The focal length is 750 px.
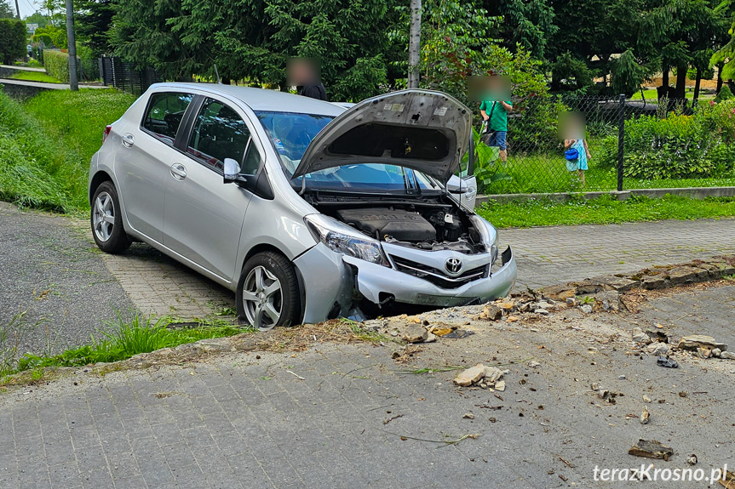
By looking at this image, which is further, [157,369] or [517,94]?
[517,94]

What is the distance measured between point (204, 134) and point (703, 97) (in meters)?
47.5

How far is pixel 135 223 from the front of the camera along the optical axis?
23.1 ft

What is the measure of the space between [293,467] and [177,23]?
1827 cm

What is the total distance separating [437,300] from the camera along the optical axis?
17.6 ft

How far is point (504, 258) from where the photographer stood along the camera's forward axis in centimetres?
609

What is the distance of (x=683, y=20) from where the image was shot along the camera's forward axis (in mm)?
29484

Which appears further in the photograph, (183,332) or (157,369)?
(183,332)

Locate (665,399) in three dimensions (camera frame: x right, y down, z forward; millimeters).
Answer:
(1616, 840, 4074)

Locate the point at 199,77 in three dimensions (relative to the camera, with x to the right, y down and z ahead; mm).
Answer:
(-4883, -4858, 21875)

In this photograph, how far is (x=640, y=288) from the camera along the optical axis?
21.3ft

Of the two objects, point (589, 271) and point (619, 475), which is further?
point (589, 271)

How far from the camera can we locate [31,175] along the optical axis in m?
11.4

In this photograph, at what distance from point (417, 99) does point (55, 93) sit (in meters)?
31.3

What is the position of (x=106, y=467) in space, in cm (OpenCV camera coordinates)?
(-111, 95, 321)

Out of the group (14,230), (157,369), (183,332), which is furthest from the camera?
(14,230)

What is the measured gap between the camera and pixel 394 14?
19.3 meters

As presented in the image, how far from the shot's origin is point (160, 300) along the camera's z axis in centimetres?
626

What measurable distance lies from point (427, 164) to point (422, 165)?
6 centimetres

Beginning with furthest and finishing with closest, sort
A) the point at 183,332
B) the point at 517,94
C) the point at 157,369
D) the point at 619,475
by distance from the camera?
the point at 517,94
the point at 183,332
the point at 157,369
the point at 619,475

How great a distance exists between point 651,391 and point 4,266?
17.7 feet

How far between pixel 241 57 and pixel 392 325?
14344 millimetres

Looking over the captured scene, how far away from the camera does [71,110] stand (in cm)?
2459
